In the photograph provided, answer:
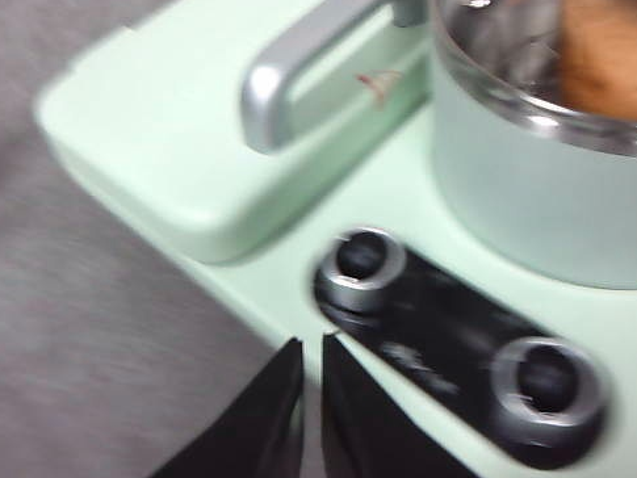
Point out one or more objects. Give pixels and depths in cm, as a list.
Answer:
- potatoes [629,51]: 21.7 cm

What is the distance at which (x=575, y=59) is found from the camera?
0.779 ft

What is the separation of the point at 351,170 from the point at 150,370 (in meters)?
0.152

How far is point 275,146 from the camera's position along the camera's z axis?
27.5 centimetres

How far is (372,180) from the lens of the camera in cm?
30.3

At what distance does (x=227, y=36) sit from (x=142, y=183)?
0.114 metres

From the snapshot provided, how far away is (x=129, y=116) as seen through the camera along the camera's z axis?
0.312 m

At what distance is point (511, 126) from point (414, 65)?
11.6 cm

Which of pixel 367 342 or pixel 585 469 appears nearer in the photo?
pixel 585 469

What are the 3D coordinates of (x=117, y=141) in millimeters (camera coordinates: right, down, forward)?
(-103, -50, 301)

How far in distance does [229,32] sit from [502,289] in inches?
8.41

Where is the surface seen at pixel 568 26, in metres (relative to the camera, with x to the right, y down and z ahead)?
(0.102, -0.087, 0.242)

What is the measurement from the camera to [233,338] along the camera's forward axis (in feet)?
1.063

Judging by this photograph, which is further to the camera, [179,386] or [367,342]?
[179,386]

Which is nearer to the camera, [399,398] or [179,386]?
[399,398]

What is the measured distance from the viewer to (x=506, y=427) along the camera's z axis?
0.727 ft

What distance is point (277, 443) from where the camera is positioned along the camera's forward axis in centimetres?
8.6

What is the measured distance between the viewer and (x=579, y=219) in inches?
8.74
